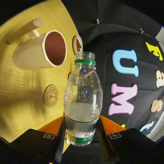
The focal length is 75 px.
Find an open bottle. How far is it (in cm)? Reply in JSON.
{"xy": [83, 98], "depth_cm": 9.4}
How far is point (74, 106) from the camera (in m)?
0.095
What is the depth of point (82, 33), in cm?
71.0
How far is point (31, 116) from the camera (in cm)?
14.9
